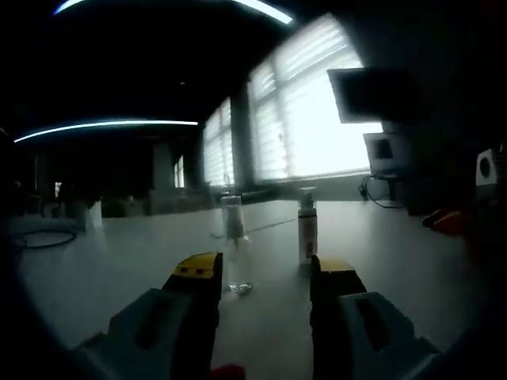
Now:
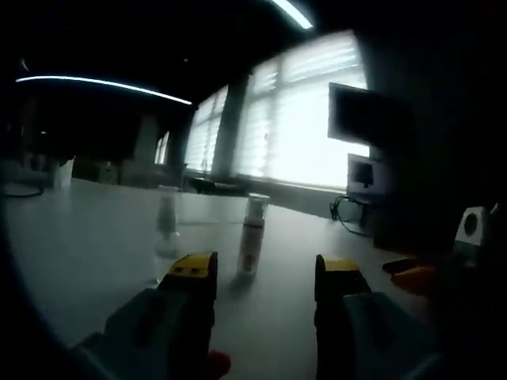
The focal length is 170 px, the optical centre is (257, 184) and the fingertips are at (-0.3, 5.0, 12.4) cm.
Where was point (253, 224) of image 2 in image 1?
[307, 215]
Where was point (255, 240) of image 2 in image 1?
[312, 228]
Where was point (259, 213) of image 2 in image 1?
[310, 204]
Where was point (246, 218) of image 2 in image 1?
[300, 210]
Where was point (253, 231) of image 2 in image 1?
[309, 220]
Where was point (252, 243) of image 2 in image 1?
[310, 231]
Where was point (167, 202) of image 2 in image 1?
[233, 210]
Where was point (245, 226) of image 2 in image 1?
[300, 218]
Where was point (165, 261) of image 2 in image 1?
[238, 266]
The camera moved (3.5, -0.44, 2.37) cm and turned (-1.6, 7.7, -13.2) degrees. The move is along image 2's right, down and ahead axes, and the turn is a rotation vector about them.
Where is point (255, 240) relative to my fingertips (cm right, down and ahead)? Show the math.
Match in image 1: (312, 228)
Lens distortion: too large to triangulate
Estimated depth ≈ 21.4 cm
Right of the camera ≈ -0.3 cm
Down from the camera ≈ 7.4 cm
Offset = (right, down, depth) - fingertips = (-0.3, 7.4, 21.4) - (-0.3, 5.0, 12.4) = (0.0, 2.4, 9.0) cm
Between the fingers? no
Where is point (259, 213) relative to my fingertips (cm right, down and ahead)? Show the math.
Match in image 1: (310, 204)
Lens distortion: too large to triangulate
Estimated depth ≈ 22.0 cm
Right of the camera = (x - centre x) * depth / focal length = (259 - 257) * 22.0 / 170 = 0.3 cm
Down from the camera = (y - centre y) * depth / focal length = (213 - 184) * 22.0 / 170 = 3.8 cm
Offset = (right, down, depth) - fingertips = (0.3, 3.8, 22.0) - (-0.3, 5.0, 12.4) = (0.6, -1.2, 9.6) cm
Between the fingers? no
